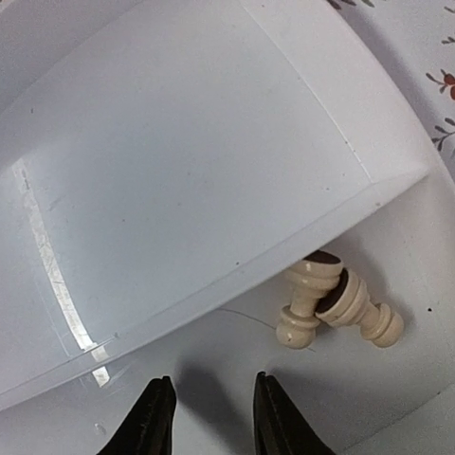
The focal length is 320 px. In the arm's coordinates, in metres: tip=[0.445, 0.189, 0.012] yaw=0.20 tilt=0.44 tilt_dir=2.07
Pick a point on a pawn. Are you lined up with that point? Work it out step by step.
Pawn: at (314, 275)
Where the gripper would land: (212, 386)
Error right in the image ≈ 0.028 m
Error up in the image ≈ 0.039 m
Image right, in the arm's axes = (cos(yaw), sin(yaw)) = (cos(0.20), sin(0.20)) = (0.980, 0.199)
Image up, in the arm's axes = (-sin(yaw), cos(yaw)) = (-0.199, 0.980)
Move = error right × image right + error up × image up = 0.028 × (0.980, 0.199) + 0.039 × (-0.199, 0.980) = (0.020, 0.044) m
Target = tip + move = (0.445, 0.189) + (0.020, 0.044) = (0.465, 0.233) m
Distance to move = √(0.020² + 0.044²) = 0.048 m
Lined up (within 0.02 m)? 0.048 ≥ 0.02, so no
